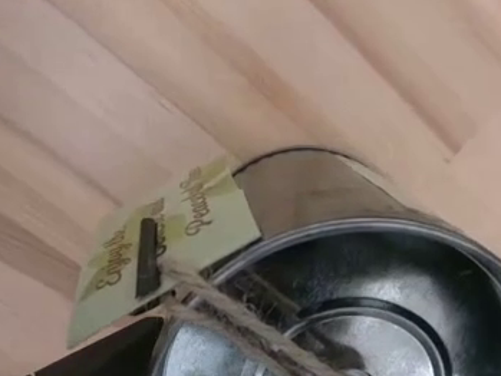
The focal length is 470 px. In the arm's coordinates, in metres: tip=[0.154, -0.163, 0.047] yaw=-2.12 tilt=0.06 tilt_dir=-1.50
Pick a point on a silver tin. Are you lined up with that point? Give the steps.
Silver tin: at (352, 339)
Spot straight below the gripper: (336, 335)
Gap right in the image ≈ 0.000 m
Gap up in the image ≈ 0.009 m
Image right, in the arm's axes = (cos(yaw), sin(yaw)) = (cos(-2.12), sin(-2.12)) = (-0.522, -0.853)
Image up, in the arm's axes = (-sin(yaw), cos(yaw)) = (0.853, -0.522)
Move = gap right × image right + gap up × image up = 0.000 × (-0.522, -0.853) + 0.009 × (0.853, -0.522) = (0.008, -0.005) m
Goal = tip + move = (0.154, -0.163) + (0.008, -0.005) = (0.162, -0.168) m
Length of the move = √(0.008² + (-0.005)²) = 0.009 m
Lined up (within 0.02 m)? 0.009 < 0.02, so yes
